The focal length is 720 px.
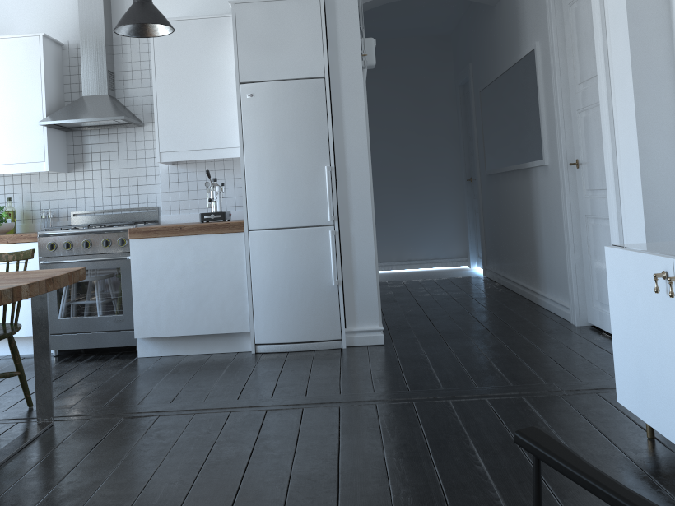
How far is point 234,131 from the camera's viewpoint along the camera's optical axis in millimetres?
5108

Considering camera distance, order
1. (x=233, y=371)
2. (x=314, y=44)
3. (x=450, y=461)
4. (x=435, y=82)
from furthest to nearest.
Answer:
1. (x=435, y=82)
2. (x=314, y=44)
3. (x=233, y=371)
4. (x=450, y=461)

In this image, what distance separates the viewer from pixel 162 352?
4981 millimetres

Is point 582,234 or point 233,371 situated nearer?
point 233,371

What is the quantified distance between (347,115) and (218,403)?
2132 millimetres

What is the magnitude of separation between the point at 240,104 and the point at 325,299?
55.8 inches

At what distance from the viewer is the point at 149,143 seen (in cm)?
564

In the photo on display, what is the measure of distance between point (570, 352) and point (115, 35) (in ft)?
13.3

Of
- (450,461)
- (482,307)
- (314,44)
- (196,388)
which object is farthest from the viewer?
(482,307)

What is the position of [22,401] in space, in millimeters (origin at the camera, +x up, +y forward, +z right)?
(-799, 3999, -1711)

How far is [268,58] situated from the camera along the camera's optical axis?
475 centimetres

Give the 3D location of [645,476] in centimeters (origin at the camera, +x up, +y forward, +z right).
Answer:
(-73, 255, 102)

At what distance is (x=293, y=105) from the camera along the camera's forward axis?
15.6 feet

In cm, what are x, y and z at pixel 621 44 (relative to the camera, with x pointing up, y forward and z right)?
(100, 344, 137)

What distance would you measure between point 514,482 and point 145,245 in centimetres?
308

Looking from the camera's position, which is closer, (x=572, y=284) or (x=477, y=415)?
(x=477, y=415)

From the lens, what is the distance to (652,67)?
11.0ft

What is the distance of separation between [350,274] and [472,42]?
4349 millimetres

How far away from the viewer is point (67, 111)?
522 cm

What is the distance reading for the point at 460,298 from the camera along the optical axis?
685cm

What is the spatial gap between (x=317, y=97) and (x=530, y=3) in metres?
2.10

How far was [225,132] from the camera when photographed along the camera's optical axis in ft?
16.8

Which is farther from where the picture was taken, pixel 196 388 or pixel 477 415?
pixel 196 388
